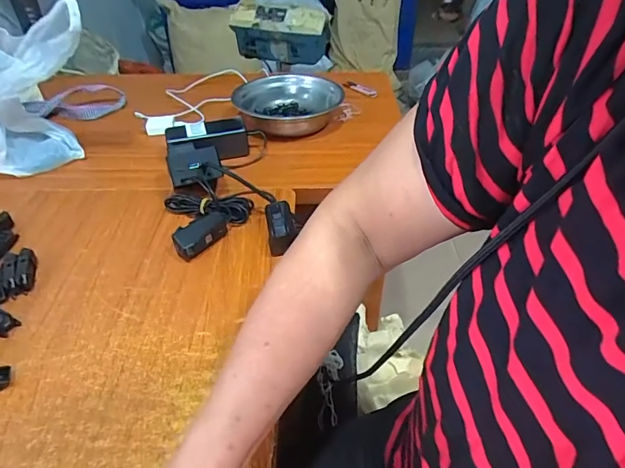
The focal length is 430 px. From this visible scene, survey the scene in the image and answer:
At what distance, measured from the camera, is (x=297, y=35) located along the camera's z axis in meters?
1.099

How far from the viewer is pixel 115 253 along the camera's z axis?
0.548 meters

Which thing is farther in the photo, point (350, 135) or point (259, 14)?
point (259, 14)

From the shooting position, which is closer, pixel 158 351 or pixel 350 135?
pixel 158 351

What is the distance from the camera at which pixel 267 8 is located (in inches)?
44.11

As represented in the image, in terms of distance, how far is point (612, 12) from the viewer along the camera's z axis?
0.163m

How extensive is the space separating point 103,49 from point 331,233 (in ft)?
3.963

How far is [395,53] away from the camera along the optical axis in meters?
2.374

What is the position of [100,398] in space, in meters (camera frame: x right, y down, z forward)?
(-0.196, 0.152, 0.398)

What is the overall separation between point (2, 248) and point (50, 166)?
19.5 cm

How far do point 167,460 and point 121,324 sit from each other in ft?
0.539

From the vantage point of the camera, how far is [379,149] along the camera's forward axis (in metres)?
0.304

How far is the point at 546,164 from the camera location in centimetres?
19.2

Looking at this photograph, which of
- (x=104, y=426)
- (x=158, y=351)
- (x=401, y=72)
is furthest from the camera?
(x=401, y=72)

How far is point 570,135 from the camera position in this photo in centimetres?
18.2

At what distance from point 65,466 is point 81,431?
28mm

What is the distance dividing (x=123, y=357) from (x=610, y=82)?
0.444 m

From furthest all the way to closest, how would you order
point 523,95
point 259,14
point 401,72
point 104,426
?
point 401,72, point 259,14, point 104,426, point 523,95

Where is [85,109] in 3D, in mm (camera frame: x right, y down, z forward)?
(-450, -247, 851)

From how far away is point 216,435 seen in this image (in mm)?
260

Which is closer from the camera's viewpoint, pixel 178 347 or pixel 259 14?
pixel 178 347

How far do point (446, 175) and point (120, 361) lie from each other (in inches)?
14.32

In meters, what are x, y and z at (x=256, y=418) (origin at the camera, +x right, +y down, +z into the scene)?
(-0.035, 0.116, 0.270)
